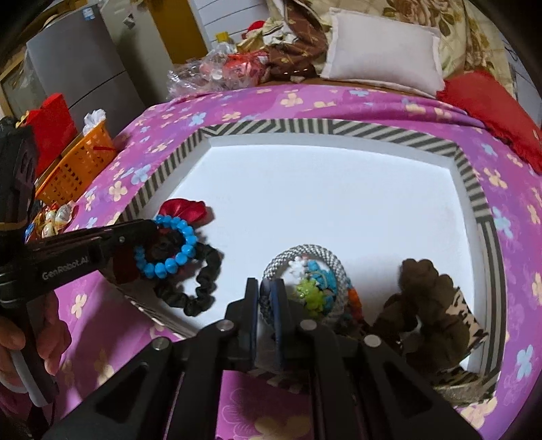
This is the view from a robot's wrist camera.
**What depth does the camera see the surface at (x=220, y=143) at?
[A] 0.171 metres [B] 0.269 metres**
[B] 0.269 metres

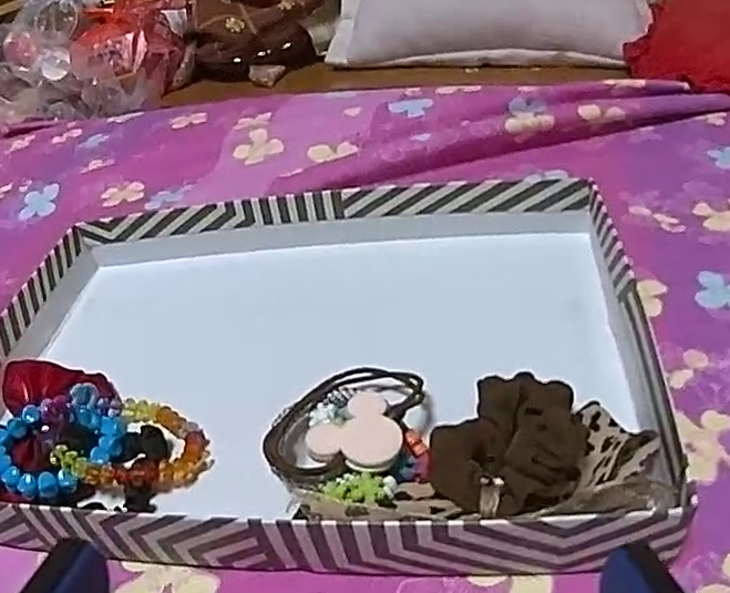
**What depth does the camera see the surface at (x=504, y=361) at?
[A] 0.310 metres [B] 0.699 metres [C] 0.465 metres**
[A] 0.310 metres

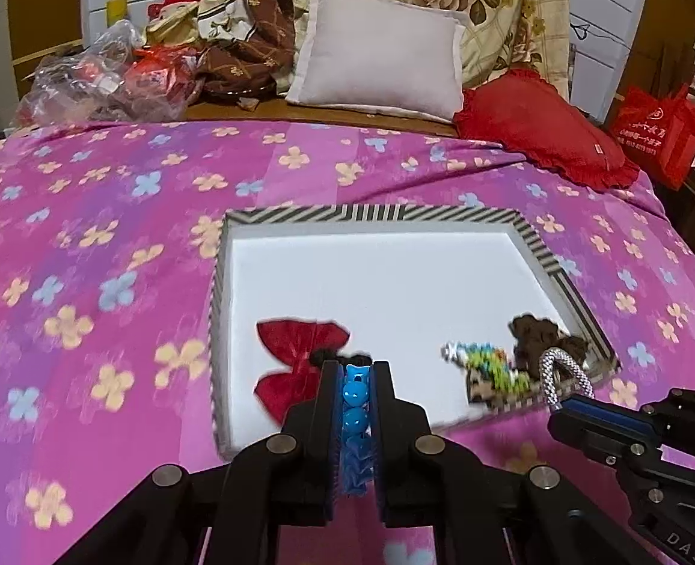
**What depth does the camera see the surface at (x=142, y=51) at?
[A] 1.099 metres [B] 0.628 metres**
[B] 0.628 metres

